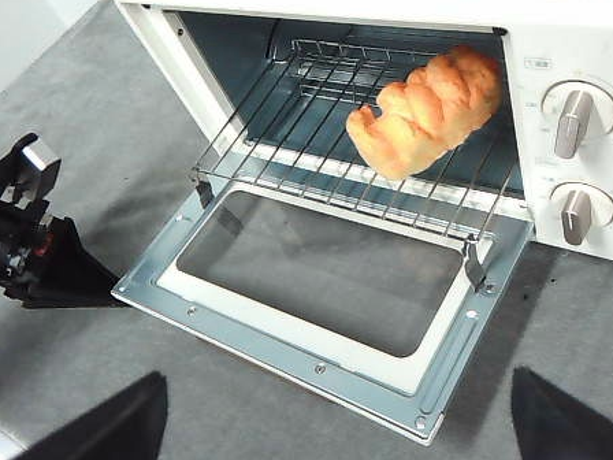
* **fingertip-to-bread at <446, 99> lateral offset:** 6.8 cm to the right
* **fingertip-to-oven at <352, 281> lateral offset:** 1.1 cm to the right
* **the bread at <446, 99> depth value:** 38.7 cm
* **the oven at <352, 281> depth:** 48.1 cm
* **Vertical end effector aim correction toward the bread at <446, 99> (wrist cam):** up
